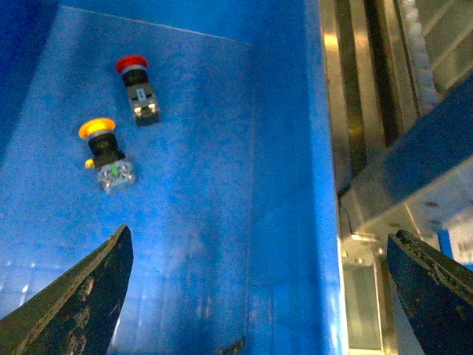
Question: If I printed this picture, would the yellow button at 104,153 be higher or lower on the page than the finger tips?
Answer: Higher

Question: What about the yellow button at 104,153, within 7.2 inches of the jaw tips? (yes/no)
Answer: No

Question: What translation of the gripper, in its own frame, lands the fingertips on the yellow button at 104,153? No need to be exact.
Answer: Left by 14 centimetres / down by 8 centimetres / forward by 22 centimetres

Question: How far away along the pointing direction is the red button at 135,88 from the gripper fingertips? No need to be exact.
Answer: 28 centimetres

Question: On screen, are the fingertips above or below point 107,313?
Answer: Above

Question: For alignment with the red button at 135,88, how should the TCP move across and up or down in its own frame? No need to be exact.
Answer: Left by 12 centimetres / down by 3 centimetres

